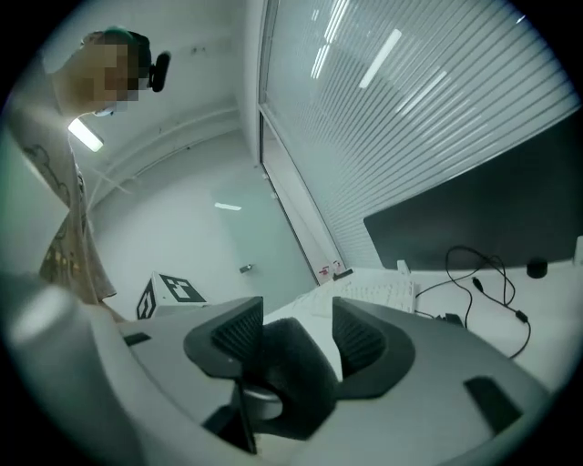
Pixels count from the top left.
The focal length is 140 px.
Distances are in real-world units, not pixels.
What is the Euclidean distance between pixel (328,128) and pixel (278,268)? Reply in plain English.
Around 1.640m.
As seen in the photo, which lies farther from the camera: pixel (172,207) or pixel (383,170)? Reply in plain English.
Pixel (172,207) is the farther one.
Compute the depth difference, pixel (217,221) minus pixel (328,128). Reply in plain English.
1.238m.
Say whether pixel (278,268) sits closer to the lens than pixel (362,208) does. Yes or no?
no
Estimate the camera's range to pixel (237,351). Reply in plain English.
Depth: 0.069m.
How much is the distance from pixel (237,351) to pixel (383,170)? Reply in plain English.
Straight line: 0.565m.
